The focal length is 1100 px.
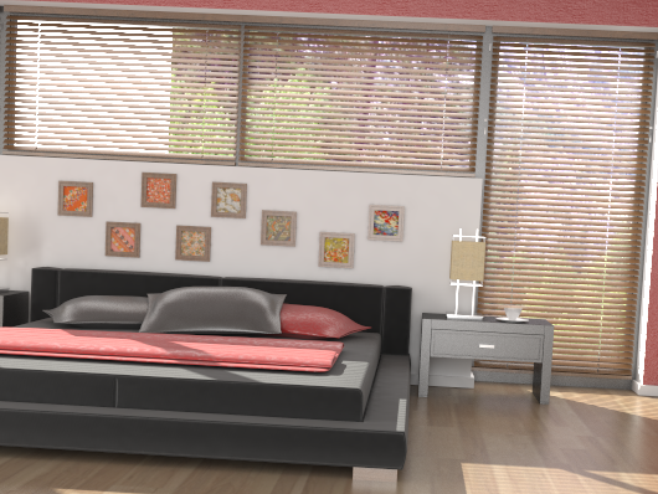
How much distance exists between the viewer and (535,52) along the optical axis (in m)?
6.49

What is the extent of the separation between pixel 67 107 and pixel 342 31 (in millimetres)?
1709

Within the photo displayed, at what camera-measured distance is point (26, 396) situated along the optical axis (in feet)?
13.5

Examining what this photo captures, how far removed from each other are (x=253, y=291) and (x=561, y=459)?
199cm

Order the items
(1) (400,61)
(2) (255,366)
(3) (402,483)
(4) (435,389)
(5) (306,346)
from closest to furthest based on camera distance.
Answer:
1. (3) (402,483)
2. (2) (255,366)
3. (5) (306,346)
4. (4) (435,389)
5. (1) (400,61)

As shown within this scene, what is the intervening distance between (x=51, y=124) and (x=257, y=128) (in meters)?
1.25

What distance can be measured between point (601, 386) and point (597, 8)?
2.20 metres

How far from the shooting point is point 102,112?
6.69 meters

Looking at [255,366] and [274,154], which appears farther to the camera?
[274,154]

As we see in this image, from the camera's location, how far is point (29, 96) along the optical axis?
6.73m

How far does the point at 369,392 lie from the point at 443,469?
0.63 m

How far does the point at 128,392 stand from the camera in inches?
161

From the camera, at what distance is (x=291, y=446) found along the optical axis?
12.8 ft

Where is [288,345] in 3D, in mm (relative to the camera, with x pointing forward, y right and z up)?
(5023, -184, -452)

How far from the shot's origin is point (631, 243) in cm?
646

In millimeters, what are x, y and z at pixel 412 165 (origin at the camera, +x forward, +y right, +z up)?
(6569, 499, 481)

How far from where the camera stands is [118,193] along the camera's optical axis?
21.1 feet

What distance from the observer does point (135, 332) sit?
18.3 feet

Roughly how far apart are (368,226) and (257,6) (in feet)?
4.64

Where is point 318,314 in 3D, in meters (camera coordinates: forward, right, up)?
(5.68, -0.05, -0.35)

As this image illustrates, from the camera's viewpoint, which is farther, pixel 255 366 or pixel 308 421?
pixel 255 366

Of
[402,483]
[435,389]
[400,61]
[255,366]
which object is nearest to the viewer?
[402,483]
